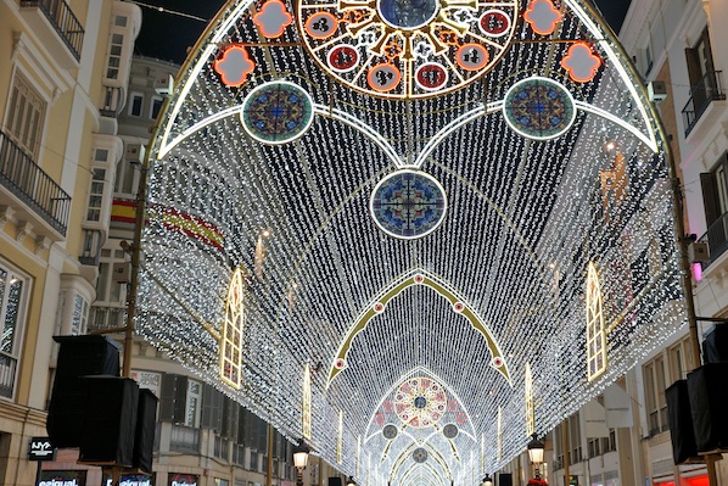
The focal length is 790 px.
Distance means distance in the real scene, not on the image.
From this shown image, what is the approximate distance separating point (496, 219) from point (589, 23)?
11102 millimetres

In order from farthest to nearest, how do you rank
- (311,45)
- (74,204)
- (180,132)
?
(74,204) → (311,45) → (180,132)

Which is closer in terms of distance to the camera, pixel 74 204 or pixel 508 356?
pixel 74 204

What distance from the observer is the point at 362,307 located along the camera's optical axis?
3212cm

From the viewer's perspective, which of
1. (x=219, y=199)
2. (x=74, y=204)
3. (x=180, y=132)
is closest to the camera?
(x=180, y=132)

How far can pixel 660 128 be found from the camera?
31.0ft

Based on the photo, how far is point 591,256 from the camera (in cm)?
2109

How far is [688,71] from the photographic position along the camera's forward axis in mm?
19048

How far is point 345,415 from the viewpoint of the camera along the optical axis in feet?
141

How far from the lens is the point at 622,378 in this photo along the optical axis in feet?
85.1

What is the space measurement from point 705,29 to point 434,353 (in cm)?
3867

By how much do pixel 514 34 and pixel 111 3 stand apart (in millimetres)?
10937

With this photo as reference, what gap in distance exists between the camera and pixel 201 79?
13.5 meters

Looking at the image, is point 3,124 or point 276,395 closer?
point 3,124

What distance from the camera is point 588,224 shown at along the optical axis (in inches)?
917

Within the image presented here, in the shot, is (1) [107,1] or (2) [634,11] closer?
(1) [107,1]

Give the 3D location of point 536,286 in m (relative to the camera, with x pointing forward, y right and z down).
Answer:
(25.11, 5.57, 1.41)

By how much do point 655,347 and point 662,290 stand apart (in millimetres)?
4080

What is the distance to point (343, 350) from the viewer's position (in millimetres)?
31968

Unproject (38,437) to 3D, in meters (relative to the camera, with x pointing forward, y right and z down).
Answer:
(15.09, -6.03, 3.61)

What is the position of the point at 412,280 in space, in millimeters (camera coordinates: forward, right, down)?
(32794, 2028, 1571)

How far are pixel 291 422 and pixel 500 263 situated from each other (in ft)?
28.0

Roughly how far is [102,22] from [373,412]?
4589cm
